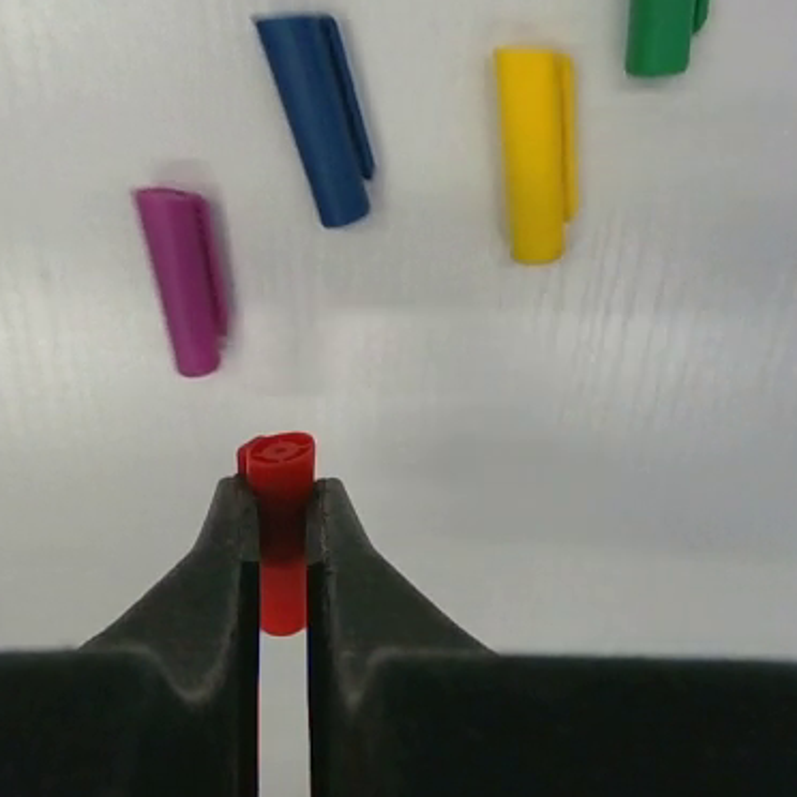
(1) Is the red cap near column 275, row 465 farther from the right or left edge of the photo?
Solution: right
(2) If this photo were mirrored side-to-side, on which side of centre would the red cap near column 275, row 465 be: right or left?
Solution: right
